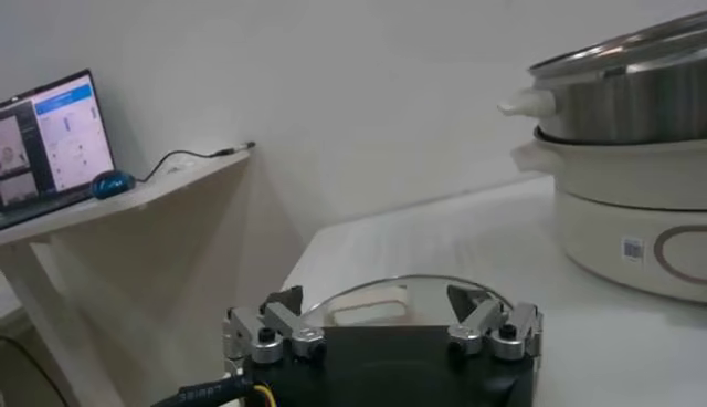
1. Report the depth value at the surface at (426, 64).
0.679 m
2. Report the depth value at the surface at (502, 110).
0.372 m
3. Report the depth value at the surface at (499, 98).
0.681 m
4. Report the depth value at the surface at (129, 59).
0.744 m
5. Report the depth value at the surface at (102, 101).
0.777 m
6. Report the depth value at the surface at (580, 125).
0.317 m
